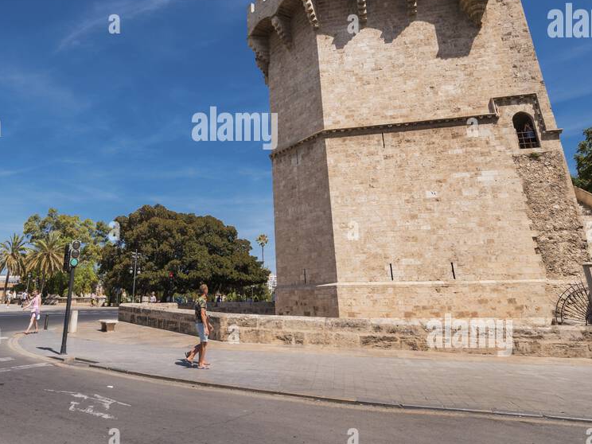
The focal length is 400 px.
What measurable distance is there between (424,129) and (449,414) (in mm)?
11878

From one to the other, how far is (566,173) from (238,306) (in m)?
16.1

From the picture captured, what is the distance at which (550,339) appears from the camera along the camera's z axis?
11426 mm

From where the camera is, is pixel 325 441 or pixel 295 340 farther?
pixel 295 340

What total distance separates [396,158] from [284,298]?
738cm

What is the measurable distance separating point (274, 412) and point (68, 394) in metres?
3.33

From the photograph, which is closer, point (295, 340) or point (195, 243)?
point (295, 340)

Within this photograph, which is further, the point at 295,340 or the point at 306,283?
the point at 306,283

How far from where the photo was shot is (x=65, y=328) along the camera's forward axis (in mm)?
10576

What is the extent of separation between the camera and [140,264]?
37.1 m

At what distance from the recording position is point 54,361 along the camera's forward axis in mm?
9406

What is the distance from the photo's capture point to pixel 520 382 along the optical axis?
8477 millimetres

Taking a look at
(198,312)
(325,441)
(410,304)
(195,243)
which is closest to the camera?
(325,441)

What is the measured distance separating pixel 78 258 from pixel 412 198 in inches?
458

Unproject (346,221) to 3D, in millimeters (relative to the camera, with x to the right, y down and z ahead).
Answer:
(1753, -130, 15813)

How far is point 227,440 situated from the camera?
475 centimetres

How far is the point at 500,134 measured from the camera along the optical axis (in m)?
16.0

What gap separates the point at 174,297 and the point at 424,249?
3016 cm

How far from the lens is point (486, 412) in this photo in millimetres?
6442

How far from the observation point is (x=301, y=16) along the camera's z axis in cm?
1778

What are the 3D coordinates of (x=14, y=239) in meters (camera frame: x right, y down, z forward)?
(-37.18, 2.33, 48.98)

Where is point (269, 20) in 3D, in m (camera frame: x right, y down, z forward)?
(-1.31, -9.64, 18.10)

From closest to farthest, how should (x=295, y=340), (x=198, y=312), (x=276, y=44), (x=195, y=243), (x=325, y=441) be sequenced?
(x=325, y=441), (x=198, y=312), (x=295, y=340), (x=276, y=44), (x=195, y=243)
